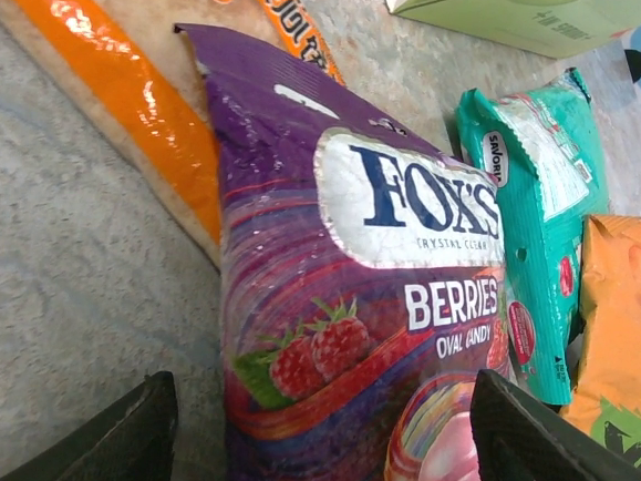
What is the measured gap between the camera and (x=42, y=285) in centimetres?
8.6

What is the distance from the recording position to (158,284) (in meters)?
0.102

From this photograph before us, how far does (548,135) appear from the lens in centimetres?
21.1

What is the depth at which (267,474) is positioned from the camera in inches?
3.14

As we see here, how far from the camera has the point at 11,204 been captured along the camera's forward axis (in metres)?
0.085

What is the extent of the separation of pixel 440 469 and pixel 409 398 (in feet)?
0.078

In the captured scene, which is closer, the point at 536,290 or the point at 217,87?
the point at 217,87

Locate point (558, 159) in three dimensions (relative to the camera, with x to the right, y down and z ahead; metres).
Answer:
(0.112, -0.038, 0.203)

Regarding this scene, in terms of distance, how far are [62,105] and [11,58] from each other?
0.042ft

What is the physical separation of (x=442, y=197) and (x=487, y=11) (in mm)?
124

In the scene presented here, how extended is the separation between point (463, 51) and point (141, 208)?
19.2 cm

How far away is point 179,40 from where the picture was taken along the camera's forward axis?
0.314 ft

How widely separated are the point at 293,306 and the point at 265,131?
35 mm

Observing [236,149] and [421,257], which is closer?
[236,149]

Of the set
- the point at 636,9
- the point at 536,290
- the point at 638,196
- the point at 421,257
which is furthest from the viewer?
the point at 638,196

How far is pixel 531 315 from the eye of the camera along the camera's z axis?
0.604ft

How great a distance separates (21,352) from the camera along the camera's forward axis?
0.082 metres

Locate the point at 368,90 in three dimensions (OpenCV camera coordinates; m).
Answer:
(0.018, -0.058, 0.166)

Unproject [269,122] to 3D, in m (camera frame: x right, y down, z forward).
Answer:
(-0.010, -0.024, 0.087)

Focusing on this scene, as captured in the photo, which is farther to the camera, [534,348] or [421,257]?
[534,348]

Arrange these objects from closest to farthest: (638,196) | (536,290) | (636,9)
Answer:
(536,290) → (636,9) → (638,196)

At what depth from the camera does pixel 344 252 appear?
0.089 m

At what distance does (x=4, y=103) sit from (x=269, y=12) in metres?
0.065
